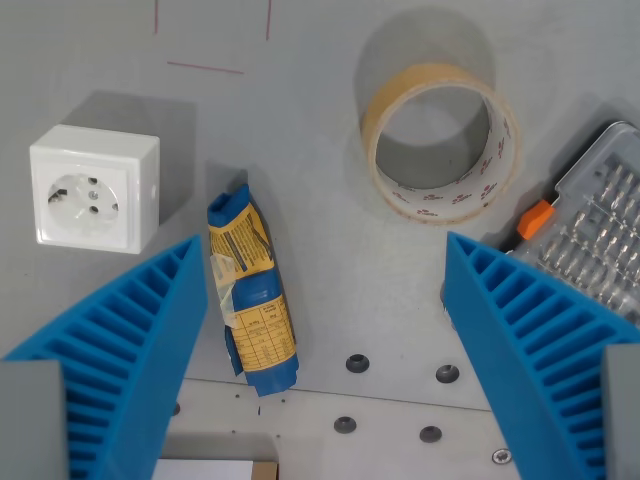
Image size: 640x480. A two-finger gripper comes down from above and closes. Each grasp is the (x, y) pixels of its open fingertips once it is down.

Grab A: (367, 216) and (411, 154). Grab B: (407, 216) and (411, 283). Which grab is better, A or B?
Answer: A

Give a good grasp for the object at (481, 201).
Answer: [[357, 116], [512, 94]]

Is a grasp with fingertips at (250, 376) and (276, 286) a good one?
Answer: No

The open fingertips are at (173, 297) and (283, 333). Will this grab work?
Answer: No

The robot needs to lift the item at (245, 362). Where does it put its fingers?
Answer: [[208, 295], [298, 281]]

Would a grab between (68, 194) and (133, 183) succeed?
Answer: No

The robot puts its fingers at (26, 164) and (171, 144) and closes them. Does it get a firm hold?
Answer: Yes

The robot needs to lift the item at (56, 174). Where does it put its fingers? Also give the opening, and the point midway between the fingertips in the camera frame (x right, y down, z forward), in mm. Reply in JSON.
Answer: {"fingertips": [[30, 194], [171, 183]], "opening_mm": 88, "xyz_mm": [-138, -36, 379]}

